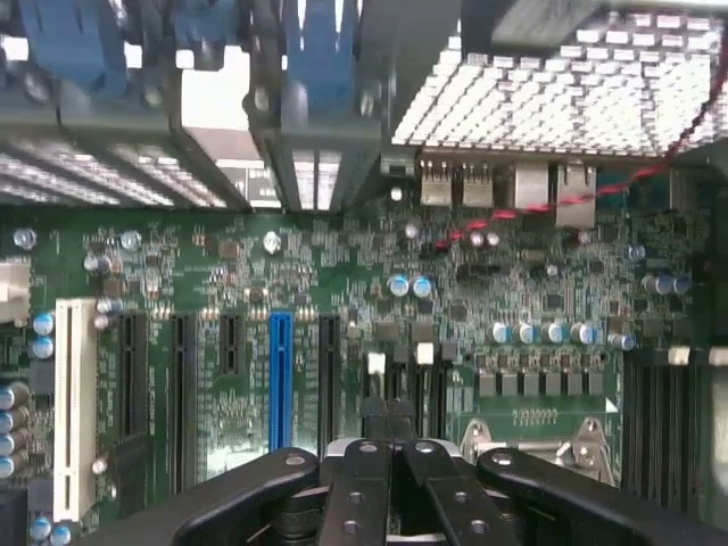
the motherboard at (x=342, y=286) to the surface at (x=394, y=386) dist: 49 mm
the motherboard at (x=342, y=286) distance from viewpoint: 197 mm
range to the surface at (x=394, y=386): 196 mm
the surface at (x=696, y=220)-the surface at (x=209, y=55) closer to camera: the surface at (x=209, y=55)
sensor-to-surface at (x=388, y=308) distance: 198 mm
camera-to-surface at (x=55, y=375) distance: 179 mm
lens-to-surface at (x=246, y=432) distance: 193 mm
